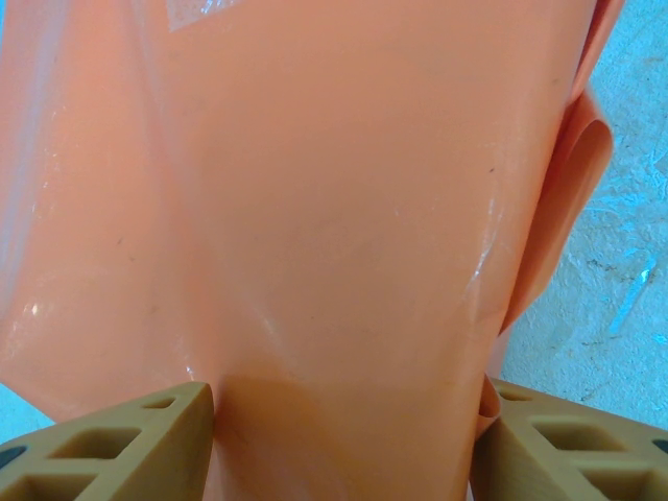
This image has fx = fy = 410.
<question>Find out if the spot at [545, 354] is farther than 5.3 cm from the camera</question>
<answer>yes</answer>
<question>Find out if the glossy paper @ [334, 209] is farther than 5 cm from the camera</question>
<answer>yes</answer>
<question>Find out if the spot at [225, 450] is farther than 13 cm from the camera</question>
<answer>no</answer>
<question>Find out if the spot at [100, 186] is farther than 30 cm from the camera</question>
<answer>no</answer>
